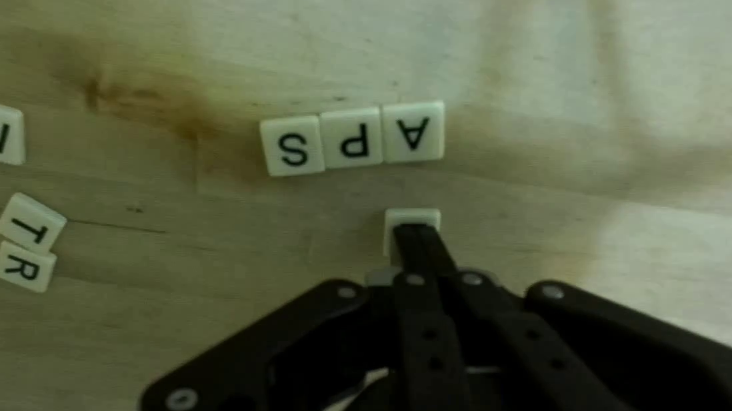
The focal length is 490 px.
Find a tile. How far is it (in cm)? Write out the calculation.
Position in the image: (351, 128)
Endpoints: (323, 141), (381, 135)
Span in pixels = sqrt((381 - 323)^2 + (141 - 135)^2) = 58 px
Actual span ≈ 1.8 cm
Depth = focal length * actual span / span in pixels = 490 * 1.8 / 58 = 15.2 cm
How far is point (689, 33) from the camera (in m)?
0.138
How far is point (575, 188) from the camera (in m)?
0.165
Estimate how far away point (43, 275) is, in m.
0.184
